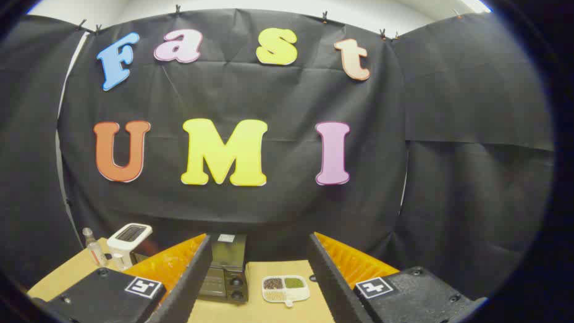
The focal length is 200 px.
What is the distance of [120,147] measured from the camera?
2.140 ft

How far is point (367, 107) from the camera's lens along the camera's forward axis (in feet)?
2.837

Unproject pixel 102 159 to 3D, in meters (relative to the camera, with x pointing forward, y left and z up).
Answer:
(0.619, 0.841, 0.007)

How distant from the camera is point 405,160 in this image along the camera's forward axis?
90.3 centimetres

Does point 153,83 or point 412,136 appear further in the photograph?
point 412,136

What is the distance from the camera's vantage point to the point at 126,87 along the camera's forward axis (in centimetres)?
63.2

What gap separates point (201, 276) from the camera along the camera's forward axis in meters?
0.102

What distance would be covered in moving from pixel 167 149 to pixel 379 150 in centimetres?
96.1

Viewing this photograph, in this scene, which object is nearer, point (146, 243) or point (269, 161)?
point (146, 243)

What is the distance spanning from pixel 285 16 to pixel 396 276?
1.169 metres

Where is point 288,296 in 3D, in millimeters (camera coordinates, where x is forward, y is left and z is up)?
(504, -23, -504)

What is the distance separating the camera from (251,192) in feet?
2.652

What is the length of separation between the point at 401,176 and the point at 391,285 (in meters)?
0.999

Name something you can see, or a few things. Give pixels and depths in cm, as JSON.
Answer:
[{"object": "divided dish", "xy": [285, 290], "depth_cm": 53.4}, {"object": "toaster oven", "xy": [225, 271], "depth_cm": 41.3}]

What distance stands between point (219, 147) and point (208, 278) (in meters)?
0.576

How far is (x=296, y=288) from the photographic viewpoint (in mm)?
546

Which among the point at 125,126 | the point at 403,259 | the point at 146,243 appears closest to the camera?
the point at 146,243

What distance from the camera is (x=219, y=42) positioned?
28.41 inches
